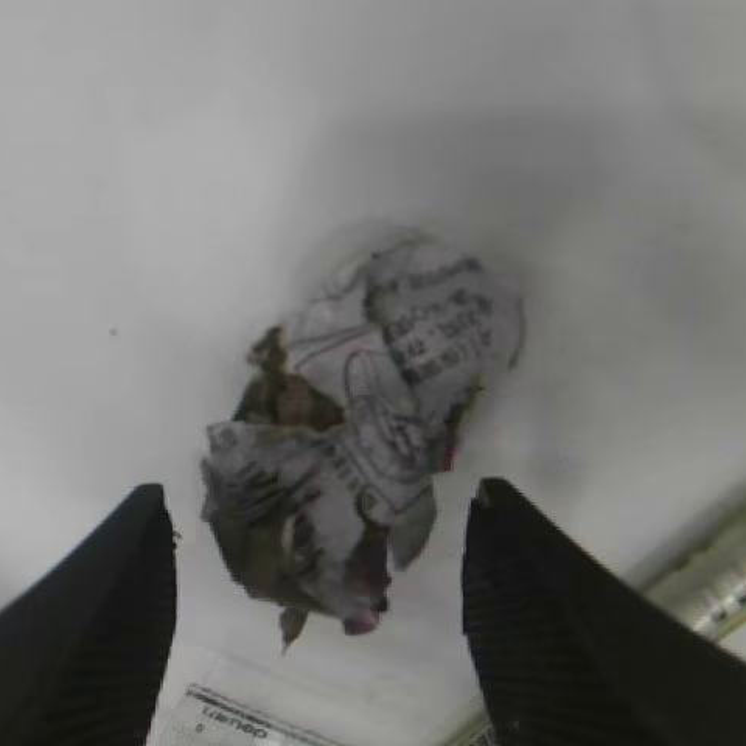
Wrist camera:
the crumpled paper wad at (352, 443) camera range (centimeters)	11.0
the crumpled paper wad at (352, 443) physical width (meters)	0.034
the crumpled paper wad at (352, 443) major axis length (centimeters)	5.9
